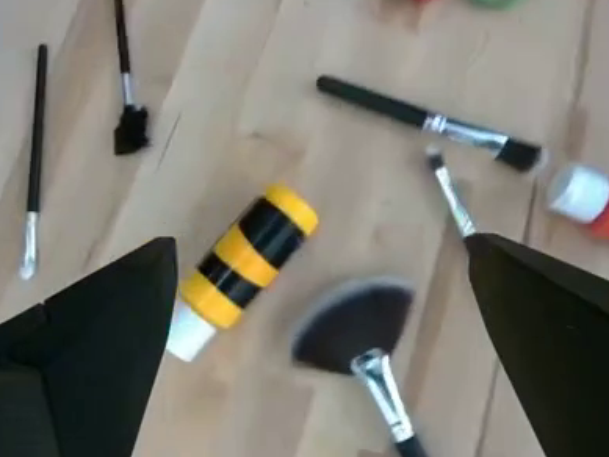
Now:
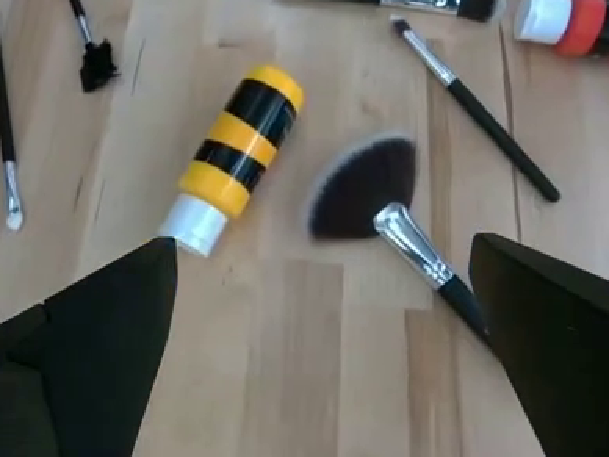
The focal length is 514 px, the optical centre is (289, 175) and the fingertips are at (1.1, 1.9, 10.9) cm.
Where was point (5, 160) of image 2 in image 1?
[29, 209]
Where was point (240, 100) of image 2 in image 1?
[253, 218]
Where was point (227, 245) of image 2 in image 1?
[213, 349]
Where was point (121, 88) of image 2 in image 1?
[150, 157]
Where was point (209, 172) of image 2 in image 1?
[207, 289]
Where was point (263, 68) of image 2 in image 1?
[282, 189]
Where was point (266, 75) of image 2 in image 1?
[282, 201]
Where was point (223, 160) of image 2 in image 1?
[222, 280]
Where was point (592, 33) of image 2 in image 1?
out of view
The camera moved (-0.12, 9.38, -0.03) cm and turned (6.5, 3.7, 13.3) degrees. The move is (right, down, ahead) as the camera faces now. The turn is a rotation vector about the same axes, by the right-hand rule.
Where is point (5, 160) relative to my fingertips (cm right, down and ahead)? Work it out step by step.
In image 1: (29, 209)
Lens distortion: small
Corrected for the turn = (29, 209) rotated by (-6.5, -3.7, -13.3) degrees = (3, 337)
Disparity in y = 337 - 160 = 177 px
Pixels from centre = 337 - 175 = 162 px
Depth = (focal length * move down - pixels from centre * move ahead) / disparity = (514 * 9.38 - 162 * (-0.03)) / 177 = (4821.32 - (-4.86)) / 177 = 4826.18 / 177 = 27.3 cm
Right of the camera ≈ -15.3 cm
Down from the camera ≈ -0.8 cm
Offset = (right, down, depth) - fingertips = (-15.3, -0.8, 27.3) - (1.1, 1.9, 10.9) = (-16.4, -2.7, 16.4) cm
If I closed now, would that point be between the fingertips? no
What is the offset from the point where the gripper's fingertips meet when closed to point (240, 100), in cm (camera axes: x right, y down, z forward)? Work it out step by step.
In image 1: (253, 218)
Lens distortion: small
Corrected for the turn = (253, 218) rotated by (-6.5, -3.7, -13.3) degrees = (237, 289)
Disparity in y = 289 - 100 = 189 px
Pixels from centre = 289 - 175 = 114 px
Depth = (focal length * move down - pixels from centre * move ahead) / disparity = (514 * 9.38 - 114 * (-0.03)) / 189 = (4821.32 - (-3.42)) / 189 = 4824.74 / 189 = 25.5 cm
Right of the camera = (x - centre x) * depth / focal length = (240 - 289) * 25.5 / 514 = -2.4 cm
Down from the camera = (y - centre y) * depth / focal length = (100 - 175) * 25.5 / 514 = -3.7 cm
Offset = (right, down, depth) - fingertips = (-2.4, -3.7, 25.5) - (1.1, 1.9, 10.9) = (-3.5, -5.6, 14.6) cm
If I closed now, would that point be between the fingertips? no
